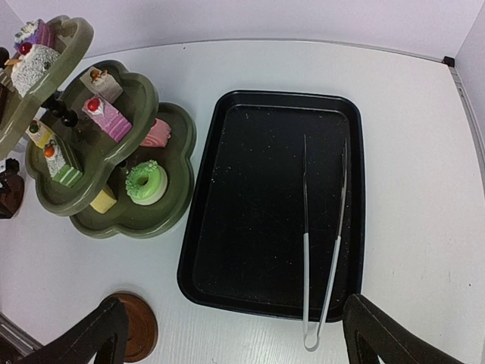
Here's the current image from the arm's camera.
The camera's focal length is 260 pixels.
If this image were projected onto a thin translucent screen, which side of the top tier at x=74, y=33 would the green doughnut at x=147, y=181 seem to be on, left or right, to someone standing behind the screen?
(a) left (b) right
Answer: a
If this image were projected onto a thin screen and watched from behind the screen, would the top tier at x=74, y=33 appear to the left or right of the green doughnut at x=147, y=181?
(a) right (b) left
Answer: a
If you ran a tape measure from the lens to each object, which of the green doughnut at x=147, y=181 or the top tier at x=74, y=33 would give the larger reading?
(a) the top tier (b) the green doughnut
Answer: b
